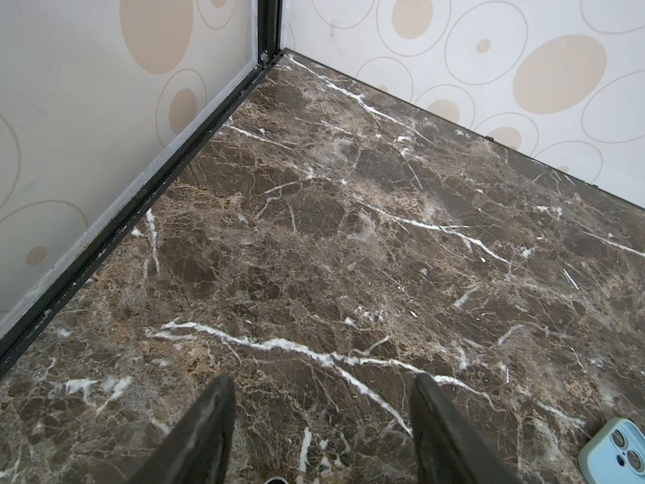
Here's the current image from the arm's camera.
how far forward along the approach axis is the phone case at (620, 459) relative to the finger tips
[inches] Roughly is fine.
3 inches
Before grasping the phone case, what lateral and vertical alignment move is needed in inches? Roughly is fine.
11 inches right; 8 inches down
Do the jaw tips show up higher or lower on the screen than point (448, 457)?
higher
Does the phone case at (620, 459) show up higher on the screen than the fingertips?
no
